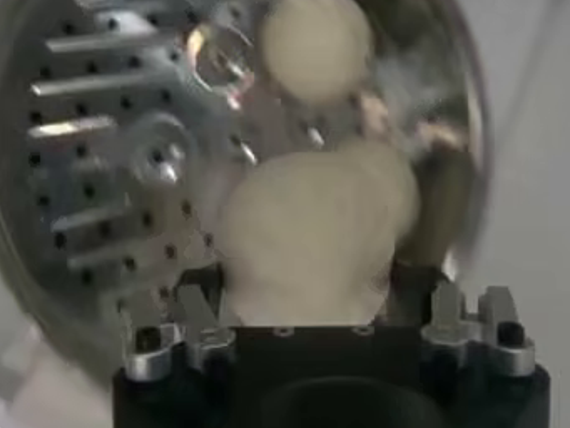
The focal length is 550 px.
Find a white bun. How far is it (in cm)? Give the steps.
Pixel: (315, 35)
Edge pixels: (272, 4), (362, 81)
Apparent size = sqrt((362 - 272)**2 + (81 - 4)**2) = 118 px
True size ~ 7.7 cm
Distance = focal length * true size / apparent size = 550 * 7.7 / 118 = 35.9 cm
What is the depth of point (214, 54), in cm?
34.9
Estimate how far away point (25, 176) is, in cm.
29.5
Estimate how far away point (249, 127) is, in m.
0.356
